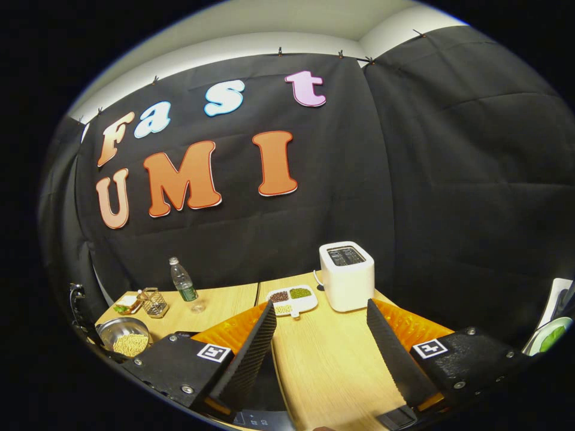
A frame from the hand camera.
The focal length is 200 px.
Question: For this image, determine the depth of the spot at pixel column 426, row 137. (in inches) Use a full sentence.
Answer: In camera coordinates, the spot at pixel column 426, row 137 has a depth of 23.7 in.

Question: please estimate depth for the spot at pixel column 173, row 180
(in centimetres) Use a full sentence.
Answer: The range from the camera to the spot at pixel column 173, row 180 is 72.5 cm.

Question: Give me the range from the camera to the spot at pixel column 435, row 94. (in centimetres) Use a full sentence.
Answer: Relative to the camera, the spot at pixel column 435, row 94 sits at a depth of 47.3 cm.

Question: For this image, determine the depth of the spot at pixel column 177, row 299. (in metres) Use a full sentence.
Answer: The z-distance from the camera to the spot at pixel column 177, row 299 is 0.640 m.

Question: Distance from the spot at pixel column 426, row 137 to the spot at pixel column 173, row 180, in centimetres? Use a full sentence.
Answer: The estimated distance from the spot at pixel column 426, row 137 to the spot at pixel column 173, row 180 is 112.5 cm.

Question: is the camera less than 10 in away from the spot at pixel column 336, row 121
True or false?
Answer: False.

